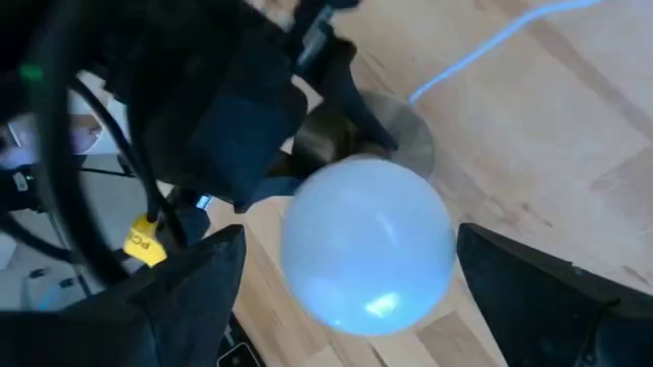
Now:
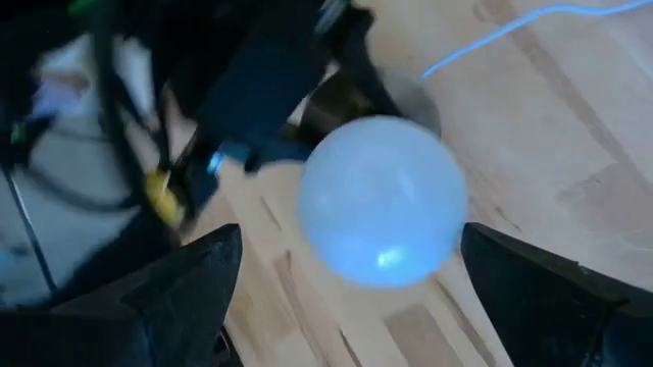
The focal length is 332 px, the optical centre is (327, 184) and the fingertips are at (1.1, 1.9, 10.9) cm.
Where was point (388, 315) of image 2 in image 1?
[421, 327]
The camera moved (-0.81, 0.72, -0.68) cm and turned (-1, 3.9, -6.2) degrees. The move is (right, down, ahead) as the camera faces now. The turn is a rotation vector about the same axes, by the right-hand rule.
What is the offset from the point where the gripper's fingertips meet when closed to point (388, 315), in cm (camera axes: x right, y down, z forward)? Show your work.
Match in image 1: (421, 327)
Lens distortion: small
Corrected for the turn = (421, 327) rotated by (1, -3.9, 6.2) degrees = (381, 326)
Disparity in y = 326 - 315 = 11 px
Pixels from centre = 326 - 184 = 142 px
Depth = (focal length · move down - pixels from centre · move ahead) / disparity = (332 · 0.72 - 142 · (-0.68)) / 11 = (239.04 - (-96.56)) / 11 = 335.6 / 11 = 30.5 cm
Right of the camera = (x - centre x) · depth / focal length = (388 - 327) · 30.5 / 332 = 5.6 cm
Down from the camera = (y - centre y) · depth / focal length = (315 - 184) · 30.5 / 332 = 12.0 cm
Offset = (right, down, depth) - fingertips = (5.6, 12.0, 30.5) - (1.1, 1.9, 10.9) = (4.5, 10.1, 19.6) cm
Is that point where the fingertips would close? no
